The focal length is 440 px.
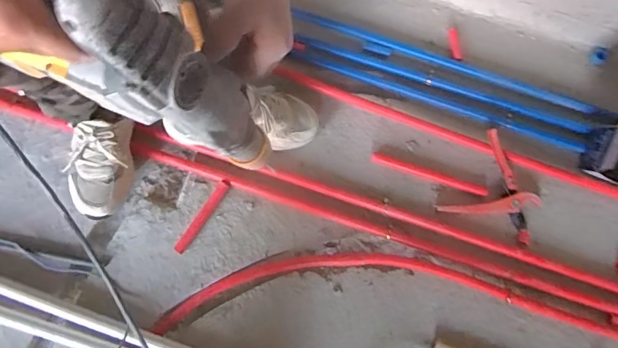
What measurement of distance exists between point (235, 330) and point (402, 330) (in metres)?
0.30

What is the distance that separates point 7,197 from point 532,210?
41.08 inches

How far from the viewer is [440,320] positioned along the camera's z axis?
82.7cm

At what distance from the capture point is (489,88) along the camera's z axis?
0.96 metres

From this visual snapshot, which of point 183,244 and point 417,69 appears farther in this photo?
point 417,69

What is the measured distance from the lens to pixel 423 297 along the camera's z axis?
840 mm

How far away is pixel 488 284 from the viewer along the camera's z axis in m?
0.84

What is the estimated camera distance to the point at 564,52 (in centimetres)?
102.8

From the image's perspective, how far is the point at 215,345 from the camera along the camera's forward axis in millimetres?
797

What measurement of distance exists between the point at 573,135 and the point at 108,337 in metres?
1.00

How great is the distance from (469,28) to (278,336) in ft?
2.65

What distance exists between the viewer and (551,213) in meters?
0.90

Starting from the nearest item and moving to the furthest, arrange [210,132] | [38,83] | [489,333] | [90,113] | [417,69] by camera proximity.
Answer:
1. [210,132]
2. [38,83]
3. [90,113]
4. [489,333]
5. [417,69]

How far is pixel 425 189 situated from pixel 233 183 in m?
0.39

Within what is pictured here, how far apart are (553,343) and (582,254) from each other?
0.612 ft

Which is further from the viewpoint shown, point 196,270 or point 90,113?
point 196,270

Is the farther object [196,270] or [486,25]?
[486,25]

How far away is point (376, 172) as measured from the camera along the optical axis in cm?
90.5

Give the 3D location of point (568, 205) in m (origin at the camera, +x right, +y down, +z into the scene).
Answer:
(0.531, 0.065, 0.904)

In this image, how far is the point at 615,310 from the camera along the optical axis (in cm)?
84.0

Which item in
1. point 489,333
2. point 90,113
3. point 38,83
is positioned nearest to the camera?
point 38,83

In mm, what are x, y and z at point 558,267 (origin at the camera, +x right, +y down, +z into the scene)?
(489, 184, 865)

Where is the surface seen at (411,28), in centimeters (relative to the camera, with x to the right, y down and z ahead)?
(24.0, -34.0, 103.0)
